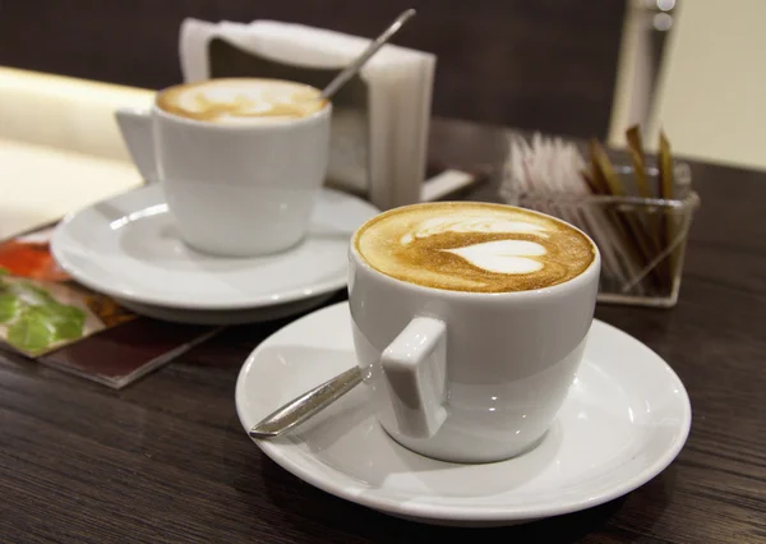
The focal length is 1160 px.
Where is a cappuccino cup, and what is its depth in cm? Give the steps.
Position in the image: (469, 324)
Opposite edges: (456, 460), (481, 204)
Size in pixels = sqrt((481 - 456)^2 + (460 - 204)^2) = 257 px
True size: about 8.7 cm
Distance from the camera = focal length * true size / size in pixels = 1160 * 8.7 / 257 = 39.3 cm
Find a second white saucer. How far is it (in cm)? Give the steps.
Position in the image: (192, 277)
Opposite edges: (54, 254), (345, 264)
Size in pixels = sqrt((345 - 54)^2 + (264 - 254)^2) = 291 px
True size: about 13.6 cm
Distance from the camera = focal length * true size / size in pixels = 1160 * 13.6 / 291 = 54.2 cm
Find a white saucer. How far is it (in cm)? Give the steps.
Position in the image: (516, 491)
Opposite edges: (240, 418), (681, 445)
Size in pixels = sqrt((681 - 240)^2 + (445 - 418)^2) = 442 px
True size: about 15.6 cm
Distance from the camera = focal length * true size / size in pixels = 1160 * 15.6 / 442 = 40.9 cm
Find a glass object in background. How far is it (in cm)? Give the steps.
Position in the image: (627, 233)
Opposite edges: (507, 179), (681, 261)
Size in pixels = sqrt((681 - 507)^2 + (261 - 179)^2) = 192 px
True size: about 9.0 cm
Distance from the camera = focal length * true size / size in pixels = 1160 * 9.0 / 192 = 54.4 cm
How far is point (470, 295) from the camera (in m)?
0.376
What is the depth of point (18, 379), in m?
0.462
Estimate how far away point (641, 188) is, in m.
0.544
